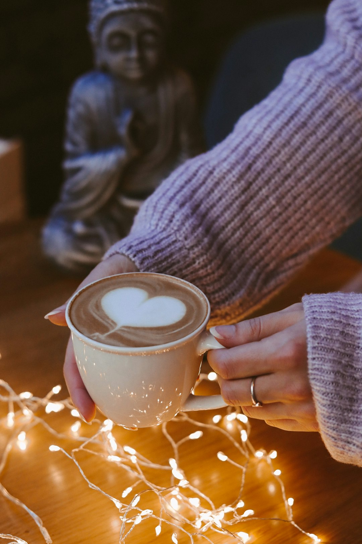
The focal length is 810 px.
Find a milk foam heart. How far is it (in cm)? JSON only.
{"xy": [141, 308], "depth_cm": 56.7}
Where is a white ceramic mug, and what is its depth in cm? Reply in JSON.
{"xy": [145, 374], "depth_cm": 53.0}
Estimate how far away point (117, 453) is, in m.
0.658
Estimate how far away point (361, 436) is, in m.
0.557
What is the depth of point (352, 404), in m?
0.558
